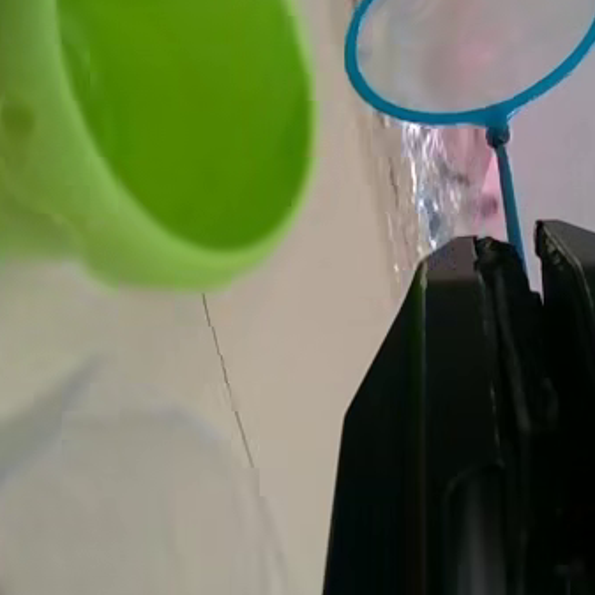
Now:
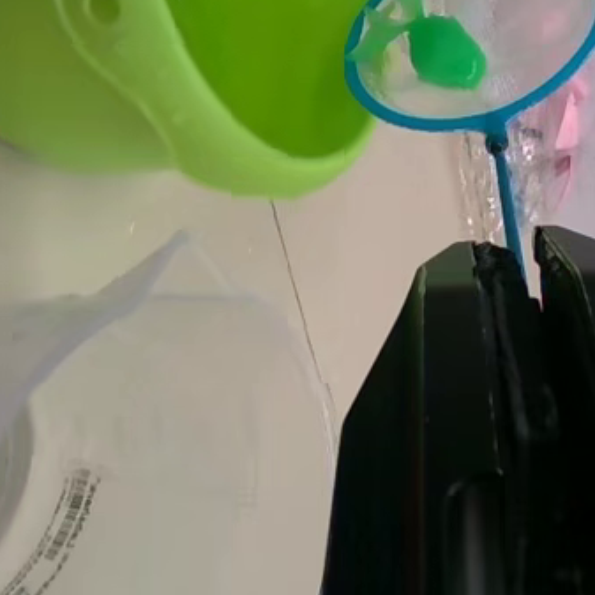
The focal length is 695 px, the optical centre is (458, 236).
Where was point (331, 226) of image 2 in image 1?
[256, 288]
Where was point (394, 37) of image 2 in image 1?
moved
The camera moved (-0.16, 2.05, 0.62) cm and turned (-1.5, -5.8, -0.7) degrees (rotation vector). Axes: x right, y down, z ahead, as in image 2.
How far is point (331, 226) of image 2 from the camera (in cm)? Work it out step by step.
Match in image 1: (256, 288)
Lens distortion: small
With the camera's turn undone = (256, 288) rotated by (1.5, 5.8, 0.7) degrees = (330, 267)
Disparity in y = 267 - 226 = 41 px
Pixels from centre = 267 - 236 = 31 px
Depth = (focal length * move down - pixels from centre * move ahead) / disparity = (695 * 2.05 - 31 * 0.62) / 41 = (1424.75 - 19.22) / 41 = 1405.53 / 41 = 34.3 cm
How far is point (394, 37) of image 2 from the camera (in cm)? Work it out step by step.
Match in image 1: it moved, so can't triangulate
Depth by eye ~ 18.1 cm
